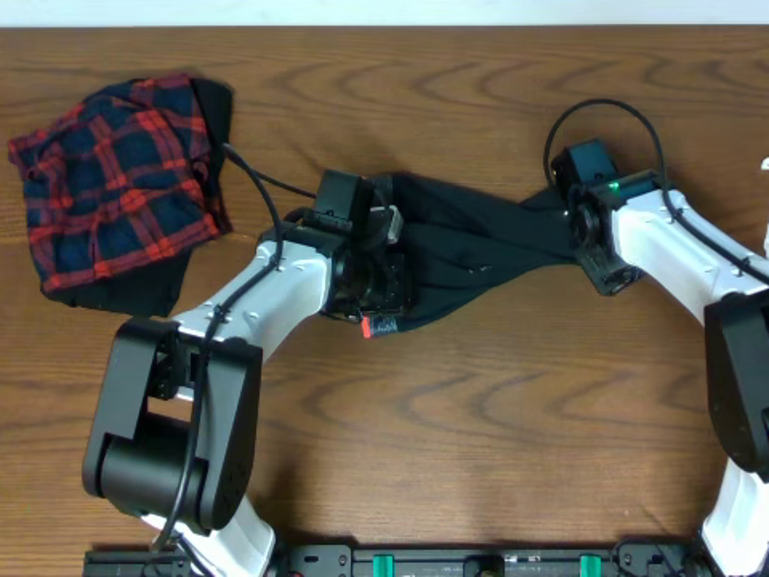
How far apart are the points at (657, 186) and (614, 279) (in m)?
0.199
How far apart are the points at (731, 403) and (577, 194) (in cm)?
32.1
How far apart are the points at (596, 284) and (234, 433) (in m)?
0.511
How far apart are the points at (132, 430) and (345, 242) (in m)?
0.272
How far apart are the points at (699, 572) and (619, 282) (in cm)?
31.8
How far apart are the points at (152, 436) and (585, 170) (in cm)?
48.5
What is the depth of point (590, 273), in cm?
86.1
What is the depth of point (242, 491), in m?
0.513
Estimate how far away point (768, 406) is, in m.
0.489
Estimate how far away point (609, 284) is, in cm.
85.1
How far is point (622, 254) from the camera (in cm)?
67.0
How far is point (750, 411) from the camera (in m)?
0.488
